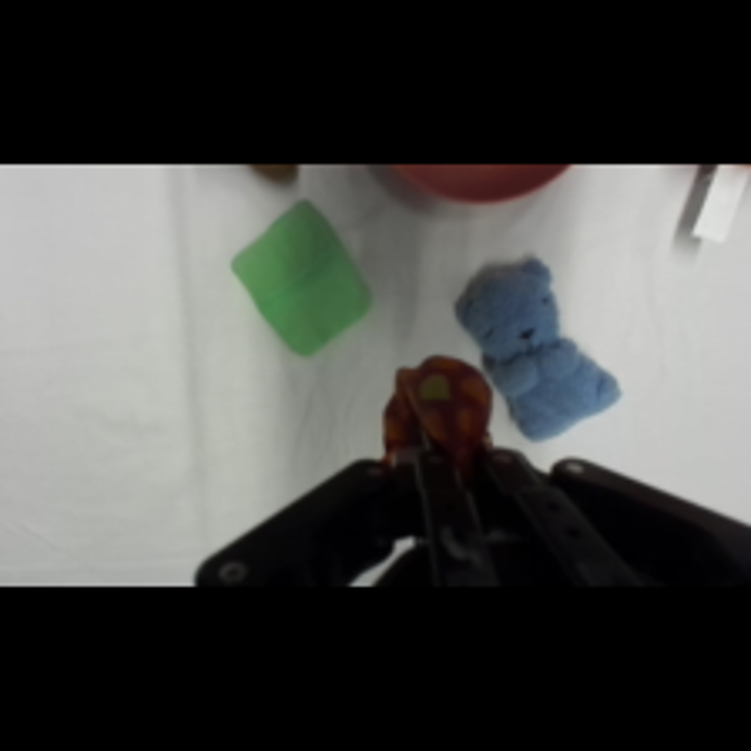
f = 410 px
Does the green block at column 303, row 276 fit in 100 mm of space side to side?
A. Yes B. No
A. Yes
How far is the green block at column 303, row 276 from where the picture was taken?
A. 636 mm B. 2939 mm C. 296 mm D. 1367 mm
C. 296 mm
